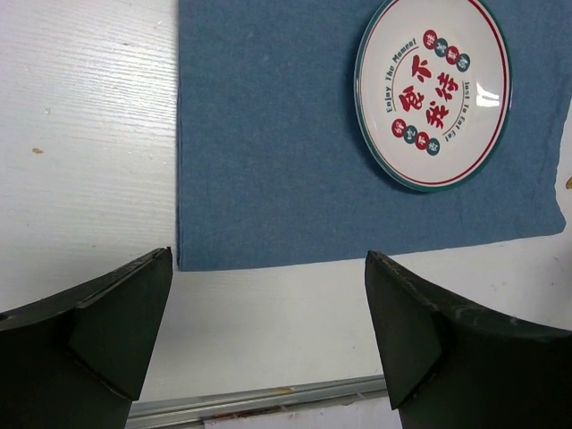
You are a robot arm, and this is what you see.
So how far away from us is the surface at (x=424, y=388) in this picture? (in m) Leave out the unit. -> 0.087
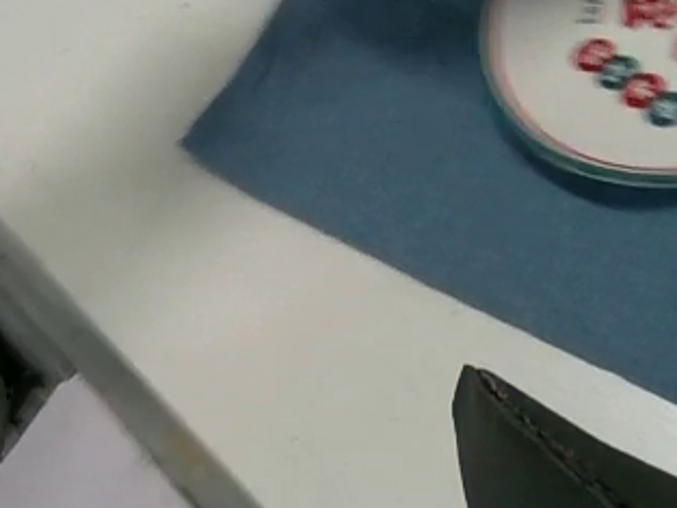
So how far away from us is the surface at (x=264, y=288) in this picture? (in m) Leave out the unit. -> 0.461
